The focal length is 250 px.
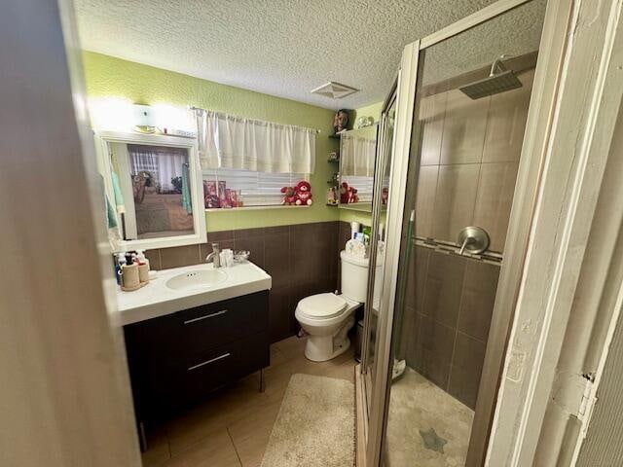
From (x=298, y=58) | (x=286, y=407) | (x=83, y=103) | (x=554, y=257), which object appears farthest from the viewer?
(x=286, y=407)

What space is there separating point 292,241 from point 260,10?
61.3 inches

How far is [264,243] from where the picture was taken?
208 cm

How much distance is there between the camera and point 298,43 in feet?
3.99

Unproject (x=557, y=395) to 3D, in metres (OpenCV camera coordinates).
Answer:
(0.38, 0.25, 0.39)

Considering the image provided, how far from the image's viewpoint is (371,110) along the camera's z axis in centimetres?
205

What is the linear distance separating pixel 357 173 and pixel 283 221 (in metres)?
0.75

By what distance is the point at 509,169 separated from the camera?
51.6 inches

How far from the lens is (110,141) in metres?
1.48

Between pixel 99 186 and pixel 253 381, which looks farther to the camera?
pixel 253 381

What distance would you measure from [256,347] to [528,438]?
57.6 inches

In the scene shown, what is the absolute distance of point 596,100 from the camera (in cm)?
34

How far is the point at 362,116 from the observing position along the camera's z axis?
2.12 meters

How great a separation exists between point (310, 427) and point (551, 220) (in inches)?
64.8

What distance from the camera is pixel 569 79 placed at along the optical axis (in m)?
0.38

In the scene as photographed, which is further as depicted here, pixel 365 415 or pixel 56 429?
pixel 365 415

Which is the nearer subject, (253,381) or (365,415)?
(365,415)

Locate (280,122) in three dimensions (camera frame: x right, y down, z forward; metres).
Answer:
(-0.24, -0.89, 1.99)

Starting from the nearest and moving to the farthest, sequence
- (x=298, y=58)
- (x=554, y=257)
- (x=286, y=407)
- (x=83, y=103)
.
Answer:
(x=83, y=103)
(x=554, y=257)
(x=298, y=58)
(x=286, y=407)

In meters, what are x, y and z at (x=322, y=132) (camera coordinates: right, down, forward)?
(0.10, -0.89, 2.22)

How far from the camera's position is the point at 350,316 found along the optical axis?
2.11m

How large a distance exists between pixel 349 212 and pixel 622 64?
2.01m

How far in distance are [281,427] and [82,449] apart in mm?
1549
